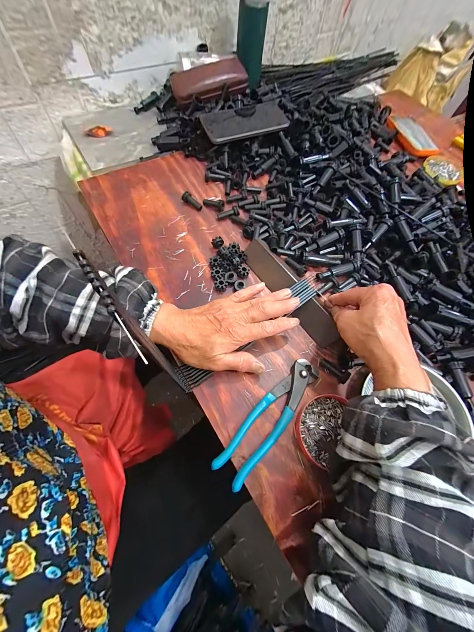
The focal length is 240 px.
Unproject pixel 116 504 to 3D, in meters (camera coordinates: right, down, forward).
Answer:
(-0.182, 0.287, 0.368)

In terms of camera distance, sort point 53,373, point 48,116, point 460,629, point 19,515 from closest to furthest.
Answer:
1. point 460,629
2. point 19,515
3. point 53,373
4. point 48,116

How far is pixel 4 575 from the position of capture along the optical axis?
13.7 cm

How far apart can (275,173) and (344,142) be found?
146 millimetres

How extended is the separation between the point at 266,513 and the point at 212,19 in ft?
3.072

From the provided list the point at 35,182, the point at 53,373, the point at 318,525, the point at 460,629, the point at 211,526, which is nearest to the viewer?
the point at 460,629

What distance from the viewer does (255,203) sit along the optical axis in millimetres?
433

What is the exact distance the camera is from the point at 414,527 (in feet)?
0.515

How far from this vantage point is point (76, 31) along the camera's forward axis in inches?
17.79

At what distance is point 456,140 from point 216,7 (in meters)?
0.636

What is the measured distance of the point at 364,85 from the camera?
0.730 meters

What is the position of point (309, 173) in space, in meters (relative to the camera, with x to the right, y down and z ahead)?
(0.140, -0.276, 0.469)

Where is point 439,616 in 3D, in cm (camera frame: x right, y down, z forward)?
(11.2, 16.5, 13.3)

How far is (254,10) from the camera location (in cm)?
48.1

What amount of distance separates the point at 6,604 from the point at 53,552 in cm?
2.5

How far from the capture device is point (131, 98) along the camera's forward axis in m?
0.574

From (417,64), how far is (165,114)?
80.9 centimetres

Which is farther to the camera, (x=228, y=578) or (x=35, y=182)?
(x=228, y=578)

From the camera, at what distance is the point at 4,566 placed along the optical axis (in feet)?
0.458

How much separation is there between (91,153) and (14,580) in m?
0.628

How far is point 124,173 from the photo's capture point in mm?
464

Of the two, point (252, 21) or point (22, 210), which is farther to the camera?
point (22, 210)

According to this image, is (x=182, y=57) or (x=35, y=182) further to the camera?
(x=35, y=182)
